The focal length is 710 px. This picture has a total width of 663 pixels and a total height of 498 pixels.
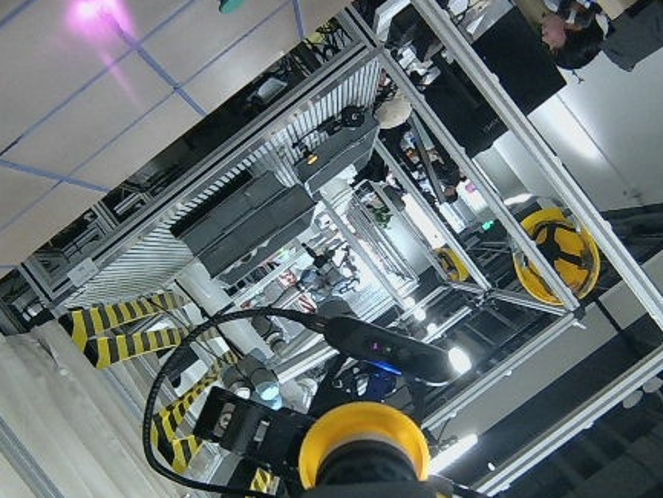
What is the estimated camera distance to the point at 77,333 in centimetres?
239.0

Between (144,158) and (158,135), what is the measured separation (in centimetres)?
9.2

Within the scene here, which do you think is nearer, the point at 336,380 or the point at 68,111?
the point at 336,380

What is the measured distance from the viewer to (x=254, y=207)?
2.54 meters

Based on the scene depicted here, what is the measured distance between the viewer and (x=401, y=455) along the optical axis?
18.6 centimetres

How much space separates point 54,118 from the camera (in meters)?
0.95

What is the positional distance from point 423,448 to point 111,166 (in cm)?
117.6

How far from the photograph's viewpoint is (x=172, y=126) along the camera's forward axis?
4.321 ft

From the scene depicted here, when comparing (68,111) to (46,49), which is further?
(68,111)

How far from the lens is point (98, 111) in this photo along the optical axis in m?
1.03

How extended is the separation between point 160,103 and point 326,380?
857mm

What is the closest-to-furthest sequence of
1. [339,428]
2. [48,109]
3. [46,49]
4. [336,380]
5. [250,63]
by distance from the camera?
1. [339,428]
2. [336,380]
3. [46,49]
4. [48,109]
5. [250,63]

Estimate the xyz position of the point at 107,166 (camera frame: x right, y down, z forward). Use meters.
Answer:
(-0.399, -0.147, 1.267)

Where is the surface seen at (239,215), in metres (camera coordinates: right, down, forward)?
(-0.328, -0.119, 2.528)

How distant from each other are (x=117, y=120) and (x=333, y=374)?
0.80 meters

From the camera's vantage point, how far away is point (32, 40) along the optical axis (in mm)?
755

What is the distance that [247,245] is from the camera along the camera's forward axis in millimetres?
2525

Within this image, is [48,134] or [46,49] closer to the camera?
[46,49]

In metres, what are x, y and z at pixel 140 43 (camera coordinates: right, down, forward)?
(-0.248, -0.265, 0.927)

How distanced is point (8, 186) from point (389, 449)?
1.00 meters

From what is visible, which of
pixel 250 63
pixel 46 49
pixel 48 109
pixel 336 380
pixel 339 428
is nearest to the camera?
pixel 339 428

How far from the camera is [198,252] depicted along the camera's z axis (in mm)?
2531

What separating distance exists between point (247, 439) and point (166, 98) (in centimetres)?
92.1
